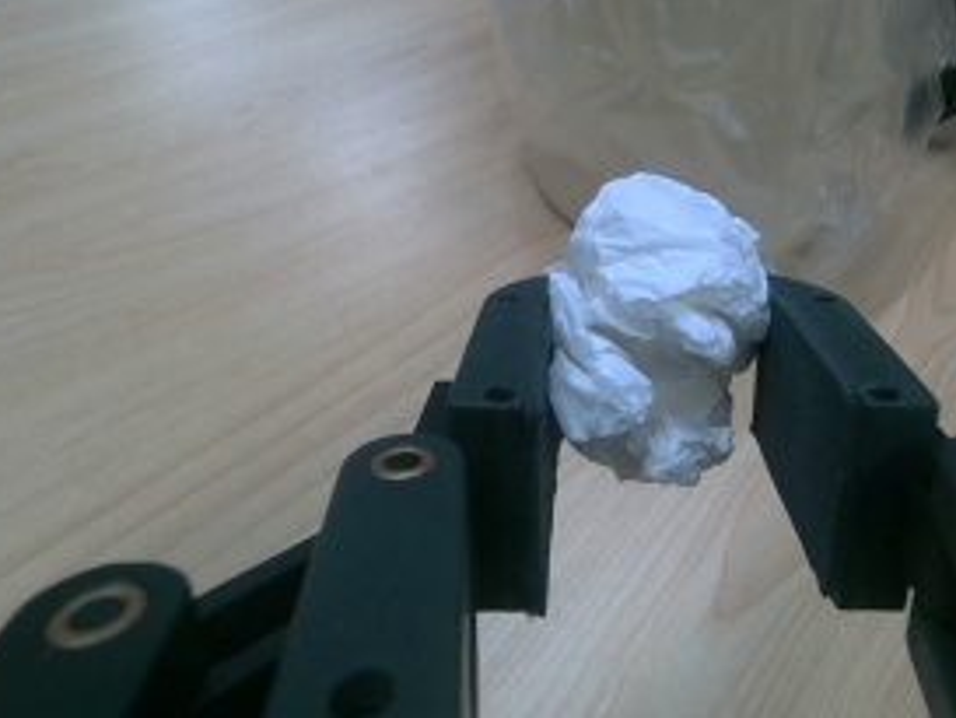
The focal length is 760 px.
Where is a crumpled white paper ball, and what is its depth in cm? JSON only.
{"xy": [653, 320], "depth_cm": 9.3}
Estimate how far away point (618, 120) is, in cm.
24.0
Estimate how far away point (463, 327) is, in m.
0.26
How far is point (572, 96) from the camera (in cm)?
24.6
